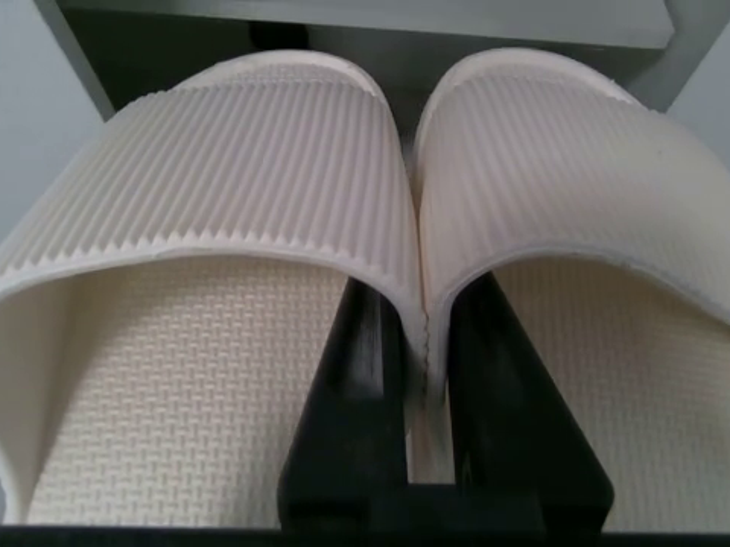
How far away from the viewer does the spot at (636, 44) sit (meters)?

0.264

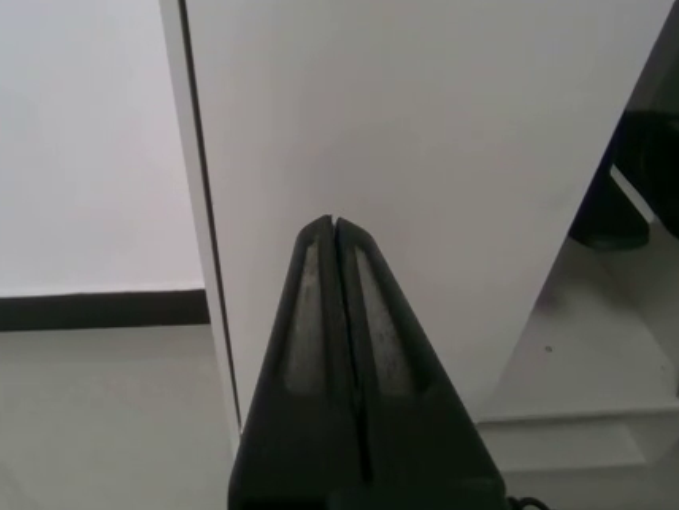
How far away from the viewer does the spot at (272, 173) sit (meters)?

0.346

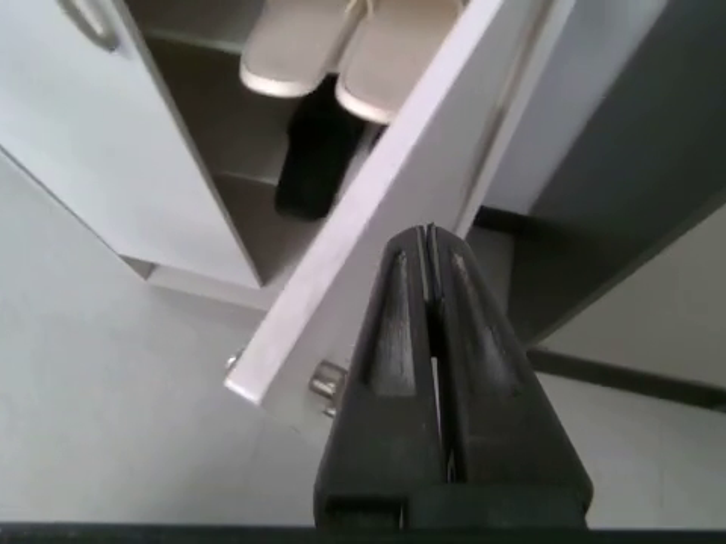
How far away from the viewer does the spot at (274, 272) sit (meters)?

0.905

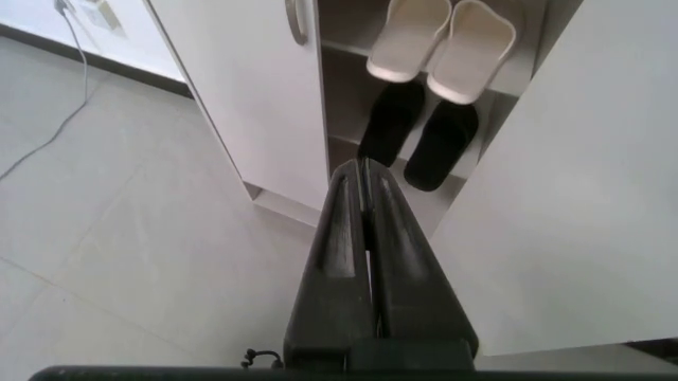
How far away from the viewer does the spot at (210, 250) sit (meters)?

1.072

